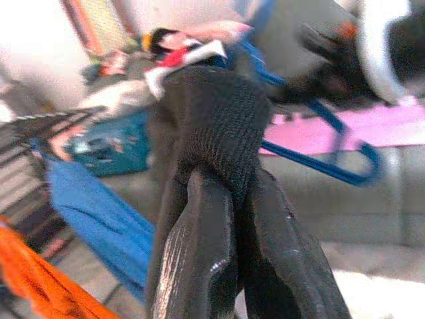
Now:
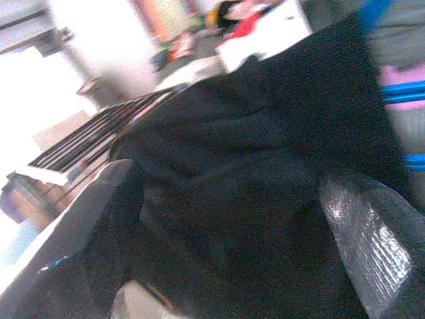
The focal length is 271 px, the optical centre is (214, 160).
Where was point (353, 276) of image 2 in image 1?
on the gripper
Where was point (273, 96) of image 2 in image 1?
moved
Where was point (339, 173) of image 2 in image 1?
on the gripper
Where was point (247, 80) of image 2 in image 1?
moved
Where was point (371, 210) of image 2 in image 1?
on the gripper
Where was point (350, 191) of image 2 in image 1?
on the gripper
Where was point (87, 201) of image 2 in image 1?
on the gripper
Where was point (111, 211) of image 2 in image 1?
on the gripper
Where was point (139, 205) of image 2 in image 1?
on the gripper
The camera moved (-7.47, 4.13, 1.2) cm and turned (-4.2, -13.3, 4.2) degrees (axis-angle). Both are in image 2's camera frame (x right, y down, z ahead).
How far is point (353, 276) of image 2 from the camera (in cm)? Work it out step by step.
Same point in image 1: it moves with the camera, so can't triangulate
Depth by eye ≈ 6.8 cm
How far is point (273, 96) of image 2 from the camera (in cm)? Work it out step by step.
Same point in image 1: it moved, so can't triangulate
Depth by eye ≈ 8.7 cm
